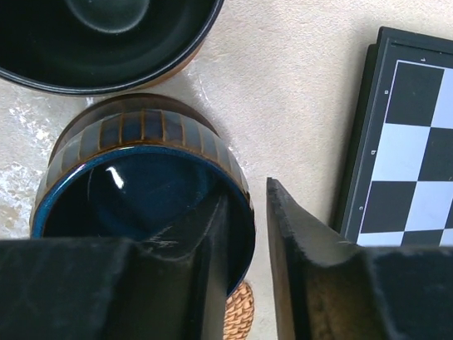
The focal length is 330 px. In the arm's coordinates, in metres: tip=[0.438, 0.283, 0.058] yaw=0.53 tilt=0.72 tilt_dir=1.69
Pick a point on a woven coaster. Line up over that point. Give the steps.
Woven coaster: at (240, 303)
Going straight down, the gripper lands at: (226, 161)
Error right in the picture ~ 0.007 m
Error up in the picture ~ -0.095 m
Picture right, in the arm's axes = (cos(yaw), sin(yaw)) = (cos(0.53), sin(0.53)) = (0.863, 0.506)
Picture up, in the arm's axes = (-sin(yaw), cos(yaw)) = (-0.506, 0.863)
Move = error right * picture right + error up * picture up = 0.007 * (0.863, 0.506) + (-0.095) * (-0.506, 0.863) = (0.054, -0.078) m
Target = tip + move = (0.438, 0.283) + (0.054, -0.078) = (0.492, 0.205) m
Length of the move = sqrt(0.054**2 + (-0.078)**2) = 0.095 m
Lined up to begin with (within 0.02 m)? 0.095 >= 0.02, so no
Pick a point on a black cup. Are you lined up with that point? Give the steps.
Black cup: at (81, 17)
Going straight down, the gripper lands at: (226, 161)
Error right in the picture ~ -0.065 m
Error up in the picture ~ 0.074 m
Picture right, in the arm's axes = (cos(yaw), sin(yaw)) = (cos(0.53), sin(0.53)) = (0.863, 0.506)
Picture up, in the arm's axes = (-sin(yaw), cos(yaw)) = (-0.506, 0.863)
Move = error right * picture right + error up * picture up = -0.065 * (0.863, 0.506) + 0.074 * (-0.506, 0.863) = (-0.094, 0.031) m
Target = tip + move = (0.438, 0.283) + (-0.094, 0.031) = (0.344, 0.314) m
Length of the move = sqrt((-0.094)**2 + 0.031**2) = 0.099 m
Lined up (within 0.02 m)? 0.099 >= 0.02, so no
